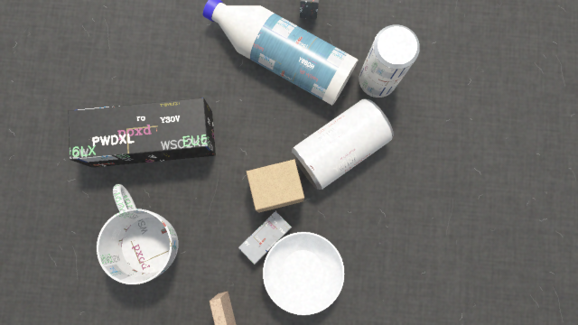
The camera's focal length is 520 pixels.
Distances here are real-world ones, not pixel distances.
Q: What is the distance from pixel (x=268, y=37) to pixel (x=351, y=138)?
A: roughly 6.6 inches
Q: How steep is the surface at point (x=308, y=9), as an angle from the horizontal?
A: roughly 90 deg
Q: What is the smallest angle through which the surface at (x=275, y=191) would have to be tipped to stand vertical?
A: roughly 90 deg
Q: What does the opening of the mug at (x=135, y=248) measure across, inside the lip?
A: roughly 3.4 inches
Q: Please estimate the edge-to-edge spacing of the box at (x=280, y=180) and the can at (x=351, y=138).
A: roughly 0.2 inches
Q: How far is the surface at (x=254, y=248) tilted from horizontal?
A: roughly 0 deg
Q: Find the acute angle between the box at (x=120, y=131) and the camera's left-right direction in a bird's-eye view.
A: roughly 6 deg
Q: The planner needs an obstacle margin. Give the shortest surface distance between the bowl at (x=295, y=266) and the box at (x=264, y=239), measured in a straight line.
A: roughly 0.2 inches
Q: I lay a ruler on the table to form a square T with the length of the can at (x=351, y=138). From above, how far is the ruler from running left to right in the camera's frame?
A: roughly 54 deg
